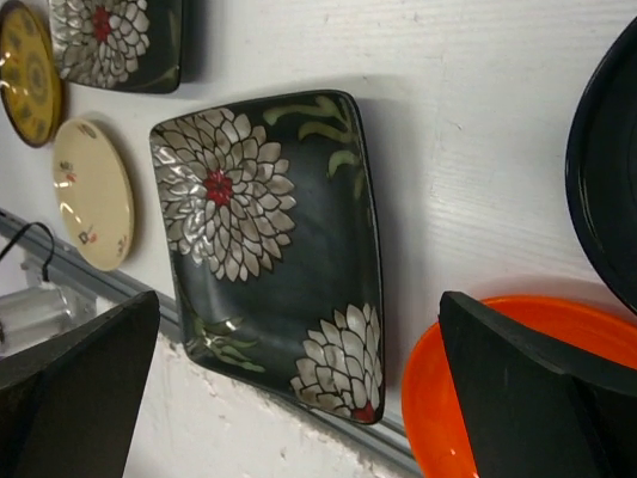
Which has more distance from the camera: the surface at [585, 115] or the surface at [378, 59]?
surface at [378, 59]

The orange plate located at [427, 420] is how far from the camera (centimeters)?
25.9

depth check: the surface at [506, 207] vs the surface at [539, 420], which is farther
surface at [506, 207]

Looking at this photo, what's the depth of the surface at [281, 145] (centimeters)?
28.0

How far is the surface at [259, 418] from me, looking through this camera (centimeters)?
37.1

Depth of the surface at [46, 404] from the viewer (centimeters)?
8.3

